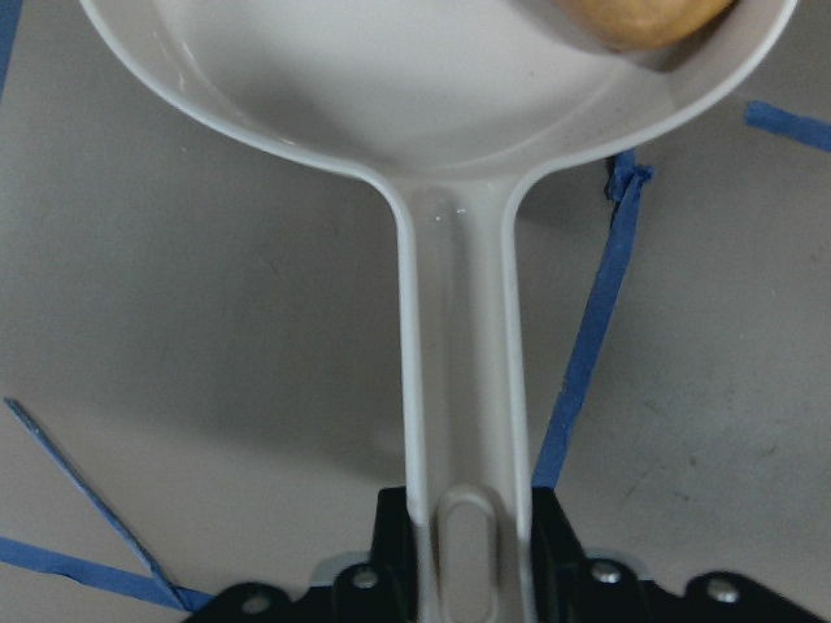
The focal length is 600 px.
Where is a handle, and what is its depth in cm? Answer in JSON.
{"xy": [469, 479], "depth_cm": 15.0}
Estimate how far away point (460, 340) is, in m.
0.158
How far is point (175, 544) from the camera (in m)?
0.233
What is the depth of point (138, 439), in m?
0.230
